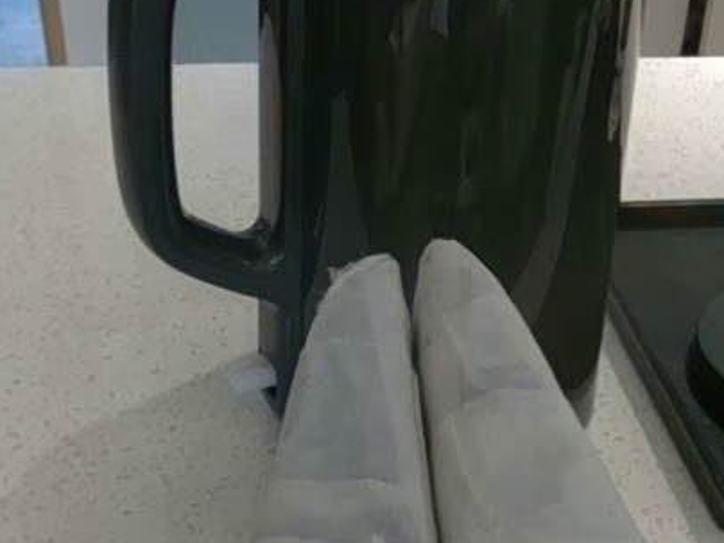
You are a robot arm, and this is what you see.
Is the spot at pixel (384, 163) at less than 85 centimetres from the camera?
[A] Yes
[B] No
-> A
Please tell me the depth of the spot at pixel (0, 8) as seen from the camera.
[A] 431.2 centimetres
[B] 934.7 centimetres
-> A
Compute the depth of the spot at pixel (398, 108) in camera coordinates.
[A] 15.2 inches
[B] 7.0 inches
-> A
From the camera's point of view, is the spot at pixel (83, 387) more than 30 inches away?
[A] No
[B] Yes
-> A
